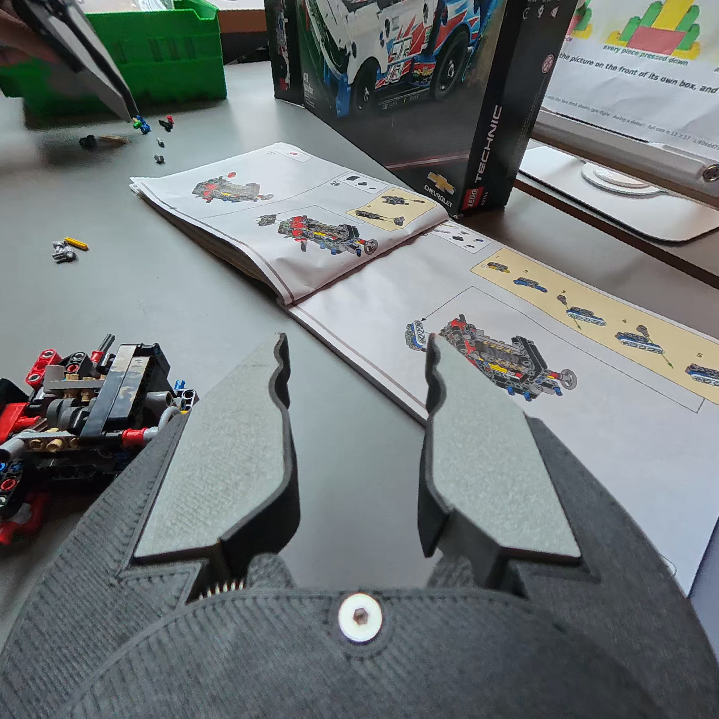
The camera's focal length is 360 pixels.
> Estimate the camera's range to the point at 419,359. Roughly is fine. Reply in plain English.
Roughly 23 cm.
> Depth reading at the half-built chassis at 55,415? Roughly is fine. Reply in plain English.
Depth: 17 cm.
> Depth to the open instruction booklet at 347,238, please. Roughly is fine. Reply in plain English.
Around 30 cm.
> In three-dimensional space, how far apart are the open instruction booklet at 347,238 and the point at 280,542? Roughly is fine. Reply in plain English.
About 26 cm apart.
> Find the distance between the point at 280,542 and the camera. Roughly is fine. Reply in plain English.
It's roughly 7 cm from the lens.
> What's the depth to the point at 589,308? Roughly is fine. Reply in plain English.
About 27 cm.
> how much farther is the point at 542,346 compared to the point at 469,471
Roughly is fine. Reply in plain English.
The gap is 17 cm.
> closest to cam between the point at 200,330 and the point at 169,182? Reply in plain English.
It's the point at 200,330.
